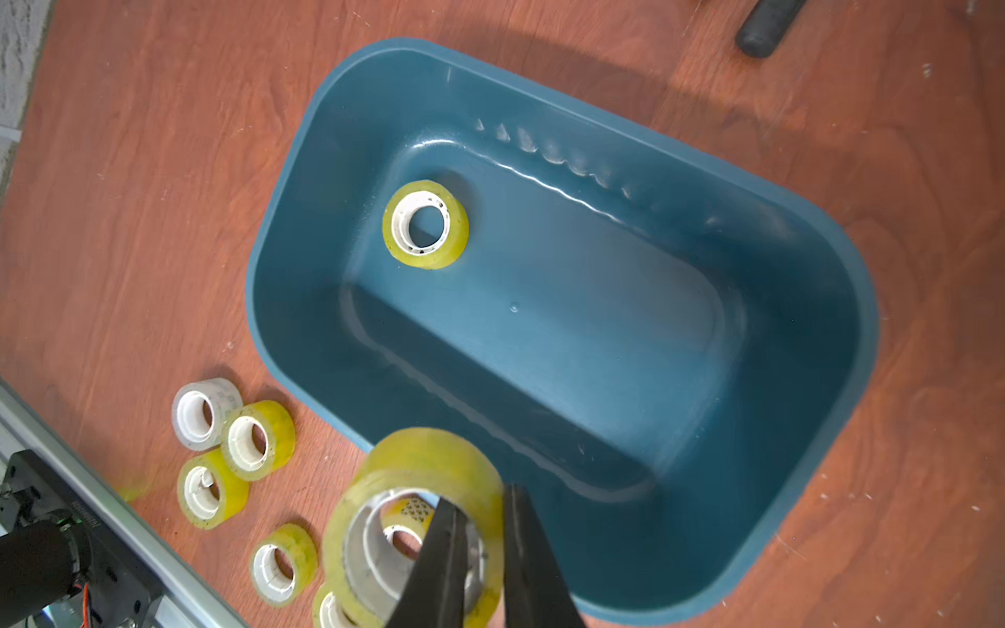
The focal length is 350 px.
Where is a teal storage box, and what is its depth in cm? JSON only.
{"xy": [654, 326], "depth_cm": 18.7}
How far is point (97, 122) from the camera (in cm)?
29.7
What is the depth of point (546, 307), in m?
0.20
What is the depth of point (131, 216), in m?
0.29
